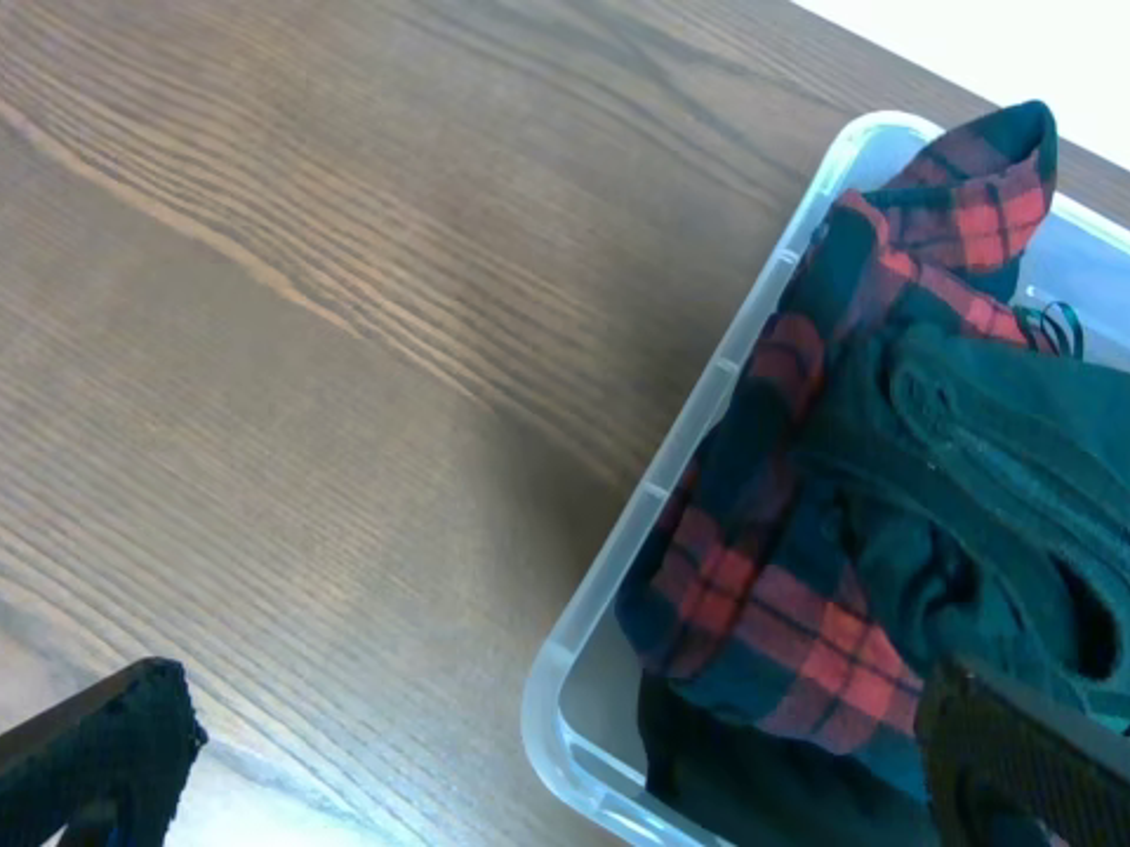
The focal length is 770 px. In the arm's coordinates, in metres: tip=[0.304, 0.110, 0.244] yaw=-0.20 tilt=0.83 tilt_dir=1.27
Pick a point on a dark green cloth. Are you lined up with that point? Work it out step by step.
Dark green cloth: at (1062, 490)
Going straight down, the gripper lands at: (467, 712)
Error right in the image ~ 0.158 m
Error up in the image ~ 0.057 m
Image right, in the arm's axes = (cos(yaw), sin(yaw)) = (cos(-0.20), sin(-0.20)) = (0.980, -0.199)
Image up, in the arm's axes = (-sin(yaw), cos(yaw)) = (0.199, 0.980)
Move = error right * image right + error up * image up = 0.158 * (0.980, -0.199) + 0.057 * (0.199, 0.980) = (0.166, 0.024) m
New position = tip + move = (0.304, 0.110) + (0.166, 0.024) = (0.470, 0.134) m
Length of the move = sqrt(0.166**2 + 0.024**2) = 0.168 m
Lined up (within 0.02 m)? 0.168 >= 0.02, so no
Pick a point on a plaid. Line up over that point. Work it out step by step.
Plaid: at (745, 615)
Going straight down, the gripper lands at: (467, 712)
Error right in the image ~ 0.082 m
Error up in the image ~ 0.028 m
Image right, in the arm's axes = (cos(yaw), sin(yaw)) = (cos(-0.20), sin(-0.20)) = (0.980, -0.199)
Image up, in the arm's axes = (-sin(yaw), cos(yaw)) = (0.199, 0.980)
Move = error right * image right + error up * image up = 0.082 * (0.980, -0.199) + 0.028 * (0.199, 0.980) = (0.086, 0.011) m
New position = tip + move = (0.304, 0.110) + (0.086, 0.011) = (0.390, 0.121) m
Length of the move = sqrt(0.086**2 + 0.011**2) = 0.087 m
Lined up before the move (within 0.02 m)? 0.087 >= 0.02, so no
